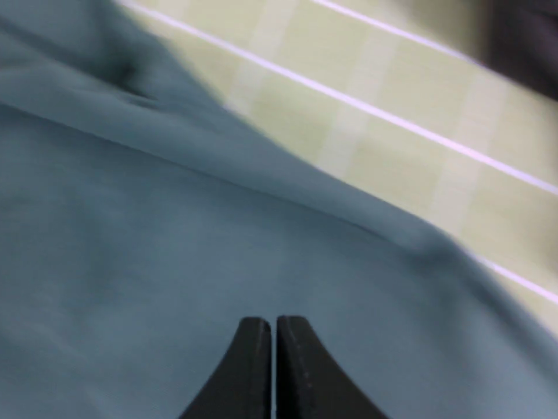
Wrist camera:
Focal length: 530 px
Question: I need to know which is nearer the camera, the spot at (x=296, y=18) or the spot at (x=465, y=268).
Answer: spot at (x=465, y=268)

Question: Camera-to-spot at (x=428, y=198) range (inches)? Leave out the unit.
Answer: 8.8

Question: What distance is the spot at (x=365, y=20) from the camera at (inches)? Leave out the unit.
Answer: 9.5

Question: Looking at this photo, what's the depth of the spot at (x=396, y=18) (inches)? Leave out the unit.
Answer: 9.1

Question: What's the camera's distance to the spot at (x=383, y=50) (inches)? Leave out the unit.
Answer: 9.4

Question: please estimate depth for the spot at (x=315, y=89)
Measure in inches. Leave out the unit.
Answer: 9.2

